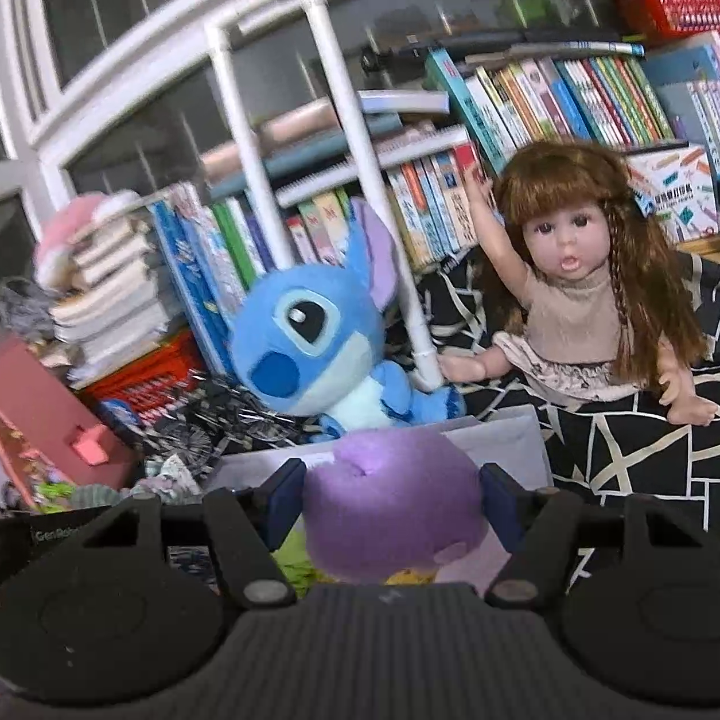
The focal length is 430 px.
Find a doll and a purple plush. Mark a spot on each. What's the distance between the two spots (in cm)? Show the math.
Doll: at (576, 255), depth ≈ 28.1 cm
Purple plush: at (395, 503), depth ≈ 13.2 cm
Difference in the image plane ≈ 18.1 cm
Depth difference = 28.1 − 13.2 = 14.9 cm
Distance = √(difference in the image plane² + depth difference²) = √(18.1² + 14.9²) = 23.4 cm
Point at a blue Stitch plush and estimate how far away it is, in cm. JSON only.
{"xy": [309, 327], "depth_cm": 32.1}
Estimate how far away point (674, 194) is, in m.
0.34
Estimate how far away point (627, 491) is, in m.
0.25
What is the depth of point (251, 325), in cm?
33.4
